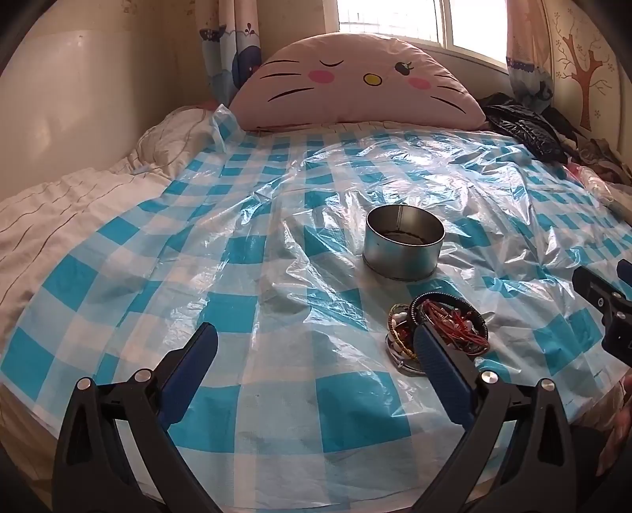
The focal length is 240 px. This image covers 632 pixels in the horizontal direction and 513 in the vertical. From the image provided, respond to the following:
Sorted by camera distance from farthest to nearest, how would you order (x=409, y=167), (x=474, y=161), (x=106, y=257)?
(x=474, y=161) > (x=409, y=167) > (x=106, y=257)

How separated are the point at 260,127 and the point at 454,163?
2.299 feet

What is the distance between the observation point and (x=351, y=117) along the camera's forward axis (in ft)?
2.71

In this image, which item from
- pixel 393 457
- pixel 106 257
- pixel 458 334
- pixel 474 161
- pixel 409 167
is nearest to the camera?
pixel 393 457

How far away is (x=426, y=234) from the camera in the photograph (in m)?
0.30

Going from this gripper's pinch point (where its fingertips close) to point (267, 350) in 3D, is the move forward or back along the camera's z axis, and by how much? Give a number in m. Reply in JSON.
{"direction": "forward", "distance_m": 0.057}

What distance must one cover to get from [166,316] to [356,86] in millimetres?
943

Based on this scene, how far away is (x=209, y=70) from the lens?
70.2 centimetres

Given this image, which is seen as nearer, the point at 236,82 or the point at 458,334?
the point at 458,334

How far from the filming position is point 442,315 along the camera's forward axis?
0.18 meters

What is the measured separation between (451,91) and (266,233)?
98.4 centimetres

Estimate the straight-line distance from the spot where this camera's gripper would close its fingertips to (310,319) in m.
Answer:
0.08

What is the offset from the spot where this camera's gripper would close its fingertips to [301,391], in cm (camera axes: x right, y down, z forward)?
(-0.8, 5.9, 2.2)

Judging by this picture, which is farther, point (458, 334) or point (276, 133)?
point (276, 133)

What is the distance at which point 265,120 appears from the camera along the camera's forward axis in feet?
2.65

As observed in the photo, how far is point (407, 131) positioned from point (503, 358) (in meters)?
0.83

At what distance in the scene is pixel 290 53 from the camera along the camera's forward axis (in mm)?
709

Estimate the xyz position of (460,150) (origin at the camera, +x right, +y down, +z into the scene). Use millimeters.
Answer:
(468, -340, 620)

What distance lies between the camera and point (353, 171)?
52.3 cm

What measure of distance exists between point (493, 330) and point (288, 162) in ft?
1.94

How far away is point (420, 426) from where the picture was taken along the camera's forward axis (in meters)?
0.12

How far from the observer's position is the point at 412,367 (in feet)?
0.54

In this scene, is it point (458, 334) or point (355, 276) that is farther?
point (355, 276)

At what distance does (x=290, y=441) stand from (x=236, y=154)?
727mm

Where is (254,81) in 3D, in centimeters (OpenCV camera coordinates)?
(-22.8, -67.1, 73.6)

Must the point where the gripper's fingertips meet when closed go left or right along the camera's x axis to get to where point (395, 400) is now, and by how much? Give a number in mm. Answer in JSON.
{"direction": "right", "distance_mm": 55}

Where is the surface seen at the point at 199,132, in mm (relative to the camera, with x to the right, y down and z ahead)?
(-350, -382, 619)
